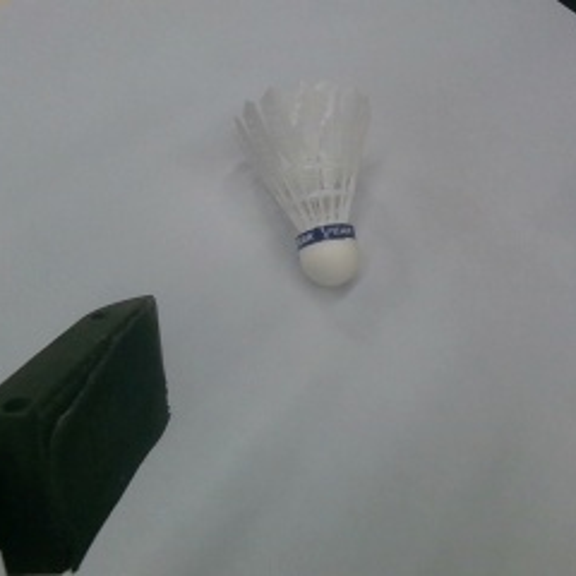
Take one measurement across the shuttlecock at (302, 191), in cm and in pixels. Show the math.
Physical size ≈ 7.5 cm
Opposite edges: (302, 85), (302, 267)
Size in pixels = 267 − 85 = 182 px
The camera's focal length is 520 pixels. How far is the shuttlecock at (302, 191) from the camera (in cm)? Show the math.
Depth = focal length × physical size ÷ size in pixels = 520 × 7.5 ÷ 182 = 21.4 cm
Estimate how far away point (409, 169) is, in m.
0.281
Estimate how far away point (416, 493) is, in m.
0.200
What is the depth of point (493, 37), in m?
0.362
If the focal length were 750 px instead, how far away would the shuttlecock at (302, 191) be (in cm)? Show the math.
Depth = focal length × physical size ÷ size in pixels = 750 × 7.5 ÷ 182 = 30.9 cm
